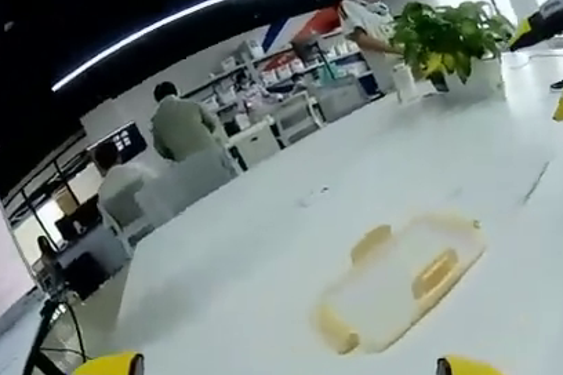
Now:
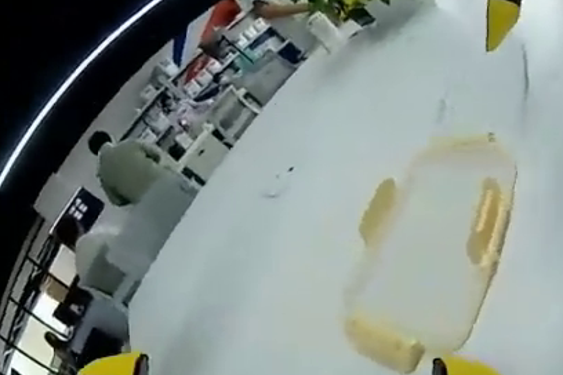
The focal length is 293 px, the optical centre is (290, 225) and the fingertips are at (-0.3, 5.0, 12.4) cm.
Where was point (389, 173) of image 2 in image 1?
[390, 221]
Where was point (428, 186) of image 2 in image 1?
[415, 240]
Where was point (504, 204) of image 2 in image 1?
[456, 270]
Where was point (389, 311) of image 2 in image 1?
[347, 311]
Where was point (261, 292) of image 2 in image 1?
[261, 272]
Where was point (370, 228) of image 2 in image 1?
[360, 253]
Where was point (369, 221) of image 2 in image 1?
[361, 248]
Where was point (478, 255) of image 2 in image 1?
[419, 294]
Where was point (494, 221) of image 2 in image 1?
[442, 277]
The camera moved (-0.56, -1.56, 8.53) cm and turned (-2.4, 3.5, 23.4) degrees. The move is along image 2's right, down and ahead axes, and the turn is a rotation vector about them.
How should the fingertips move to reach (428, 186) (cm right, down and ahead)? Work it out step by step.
Same point in image 1: (415, 240)
Lens distortion: large, but it has little effect on this depth
Without the rotation = (415, 240) rotated by (2.4, -3.5, -23.4) degrees = (388, 182)
Disparity in x = 388 - 428 = -40 px
Pixels from centre = 388 - 290 = 98 px
Depth = (focal length * move right - pixels from centre * move ahead) / disparity = (293 * (-0.56) - 98 * 8.53) / (-40) = (-164.08 - 835.94) / (-40) = -1000.02 / (-40) = 25.0 cm
Right of the camera: about 12.9 cm
Down from the camera: about -3.6 cm
From the fingertips = (right, down, depth) - fingertips = (12.9, -3.6, 25.0) - (-0.3, 5.0, 12.4) = (13.2, -8.6, 12.6) cm
Is that point where the fingertips would close? no
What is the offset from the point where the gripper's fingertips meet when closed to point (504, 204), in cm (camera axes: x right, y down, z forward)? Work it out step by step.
Same point in image 1: (456, 270)
Lens distortion: too large to triangulate
Estimated depth: about 16.5 cm
Right of the camera: about 15.1 cm
Down from the camera: about -1.4 cm
From the fingertips = (right, down, depth) - fingertips = (15.1, -1.4, 16.5) - (-0.3, 5.0, 12.4) = (15.4, -6.4, 4.1) cm
Is that point where the fingertips would close? no
